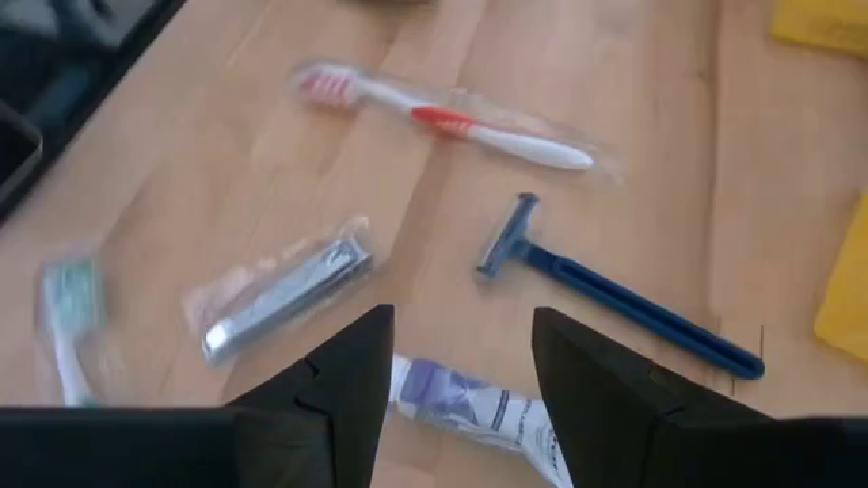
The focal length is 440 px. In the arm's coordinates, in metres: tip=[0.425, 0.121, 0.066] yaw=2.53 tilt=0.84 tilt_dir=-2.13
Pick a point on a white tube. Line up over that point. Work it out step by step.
White tube: pixel (467, 405)
Going straight down, the gripper lands at: (467, 370)
Gap right in the image ≈ 0.000 m
Gap up in the image ≈ -0.012 m
Image right, in the arm's axes = (cos(yaw), sin(yaw)) = (cos(2.53), sin(2.53)) = (-0.819, 0.574)
Image up, in the arm's axes = (-sin(yaw), cos(yaw)) = (-0.574, -0.819)
Move = gap right * image right + gap up * image up = 0.000 * (-0.819, 0.574) + (-0.012) * (-0.574, -0.819) = (0.007, 0.010) m
New position = tip + move = (0.425, 0.121) + (0.007, 0.010) = (0.432, 0.131) m
Distance to move = sqrt(0.007^2 + 0.010^2) = 0.012 m
Lined up to begin with (within 0.02 m)? 0.012 < 0.02, so yes
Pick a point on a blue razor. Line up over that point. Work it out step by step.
Blue razor: pixel (612, 293)
Going straight down, the gripper lands at: (467, 370)
Gap right in the image ≈ 0.061 m
Gap up in the image ≈ 0.034 m
Image right, in the arm's axes = (cos(yaw), sin(yaw)) = (cos(2.53), sin(2.53)) = (-0.819, 0.574)
Image up, in the arm's axes = (-sin(yaw), cos(yaw)) = (-0.574, -0.819)
Move = gap right * image right + gap up * image up = 0.061 * (-0.819, 0.574) + 0.034 * (-0.574, -0.819) = (-0.069, 0.007) m
New position = tip + move = (0.425, 0.121) + (-0.069, 0.007) = (0.356, 0.128) m
Distance to move = sqrt((-0.069)^2 + 0.007^2) = 0.069 m
Lined up to begin with (within 0.02 m)? 0.069 >= 0.02, so no
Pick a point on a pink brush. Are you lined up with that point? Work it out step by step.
Pink brush: pixel (441, 121)
Going straight down, the gripper lands at: (467, 370)
Gap right in the image ≈ -0.009 m
Gap up in the image ≈ 0.129 m
Image right, in the arm's axes = (cos(yaw), sin(yaw)) = (cos(2.53), sin(2.53)) = (-0.819, 0.574)
Image up, in the arm's axes = (-sin(yaw), cos(yaw)) = (-0.574, -0.819)
Move = gap right * image right + gap up * image up = -0.009 * (-0.819, 0.574) + 0.129 * (-0.574, -0.819) = (-0.067, -0.111) m
New position = tip + move = (0.425, 0.121) + (-0.067, -0.111) = (0.358, 0.010) m
Distance to move = sqrt((-0.067)^2 + (-0.111)^2) = 0.130 m
Lined up (within 0.02 m)? 0.130 >= 0.02, so no
